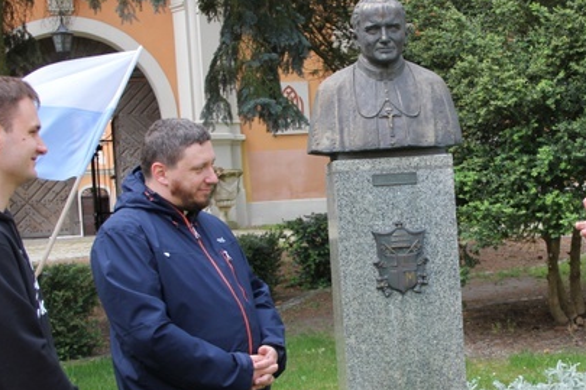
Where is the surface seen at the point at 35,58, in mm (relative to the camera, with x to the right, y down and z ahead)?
(-3164, -1681, 14683)

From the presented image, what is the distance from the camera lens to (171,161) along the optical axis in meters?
4.00

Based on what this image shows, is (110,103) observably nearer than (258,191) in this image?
Yes

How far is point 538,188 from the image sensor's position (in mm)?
9667

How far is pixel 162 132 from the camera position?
4.06m

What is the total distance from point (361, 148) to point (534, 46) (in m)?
4.33

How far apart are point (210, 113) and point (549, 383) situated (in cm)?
707

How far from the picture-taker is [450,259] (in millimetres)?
5898

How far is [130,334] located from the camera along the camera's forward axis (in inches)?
148

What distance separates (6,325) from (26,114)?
1.99 feet

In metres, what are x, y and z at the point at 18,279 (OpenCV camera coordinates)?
(-0.73, 0.23, 3.13)

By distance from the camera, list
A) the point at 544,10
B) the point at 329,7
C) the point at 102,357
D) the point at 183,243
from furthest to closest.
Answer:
the point at 329,7
the point at 102,357
the point at 544,10
the point at 183,243

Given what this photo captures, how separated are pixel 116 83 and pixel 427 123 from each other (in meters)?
2.59

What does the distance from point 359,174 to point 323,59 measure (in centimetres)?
939

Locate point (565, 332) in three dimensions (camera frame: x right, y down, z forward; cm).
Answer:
(251, 127, 1050)

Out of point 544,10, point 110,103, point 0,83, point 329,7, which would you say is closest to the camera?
point 0,83

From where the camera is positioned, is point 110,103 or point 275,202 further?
point 275,202

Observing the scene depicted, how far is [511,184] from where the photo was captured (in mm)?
9664

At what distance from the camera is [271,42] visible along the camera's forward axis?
12.2 metres

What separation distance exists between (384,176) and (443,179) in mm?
308

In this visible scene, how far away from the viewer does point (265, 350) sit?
398 cm

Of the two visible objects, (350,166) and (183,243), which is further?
(350,166)

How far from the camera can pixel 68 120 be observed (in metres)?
7.63
